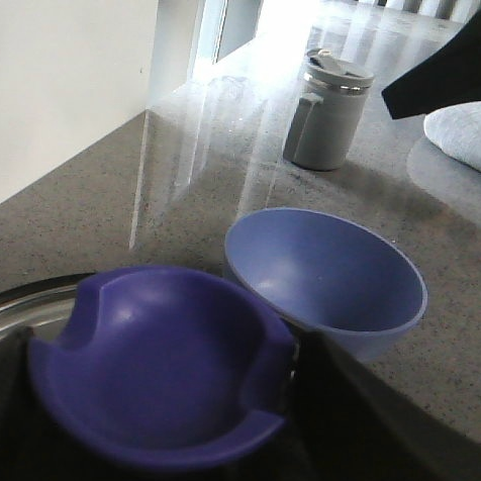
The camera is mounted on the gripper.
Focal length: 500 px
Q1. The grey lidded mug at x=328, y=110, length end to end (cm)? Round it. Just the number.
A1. 14

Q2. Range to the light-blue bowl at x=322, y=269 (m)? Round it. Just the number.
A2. 0.44

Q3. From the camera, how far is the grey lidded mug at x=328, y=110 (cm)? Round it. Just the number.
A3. 61

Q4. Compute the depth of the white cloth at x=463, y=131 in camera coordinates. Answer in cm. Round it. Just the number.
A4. 72

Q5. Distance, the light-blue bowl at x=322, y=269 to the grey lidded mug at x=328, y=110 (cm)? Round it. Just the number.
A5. 25

